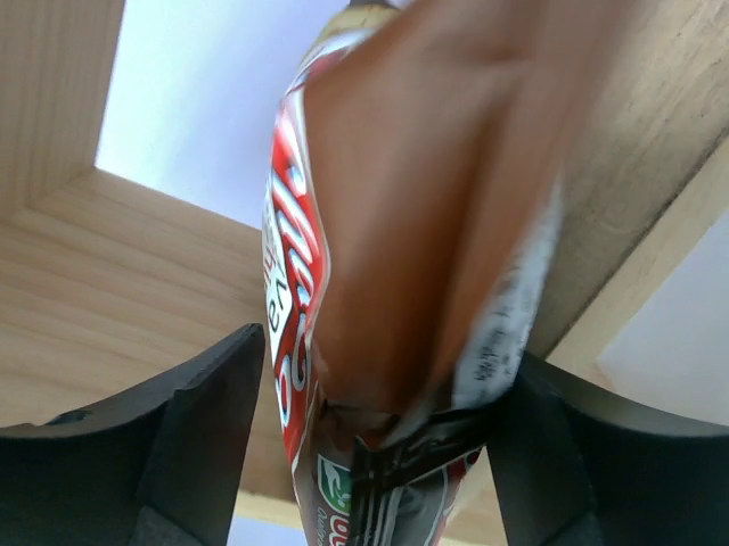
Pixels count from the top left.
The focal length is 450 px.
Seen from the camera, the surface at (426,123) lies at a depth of nine centimetres.
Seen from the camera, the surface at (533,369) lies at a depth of ten centimetres.
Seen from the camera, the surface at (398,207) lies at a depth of nine centimetres.
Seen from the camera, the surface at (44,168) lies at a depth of twenty-three centimetres.
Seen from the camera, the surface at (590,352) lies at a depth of thirteen centimetres.
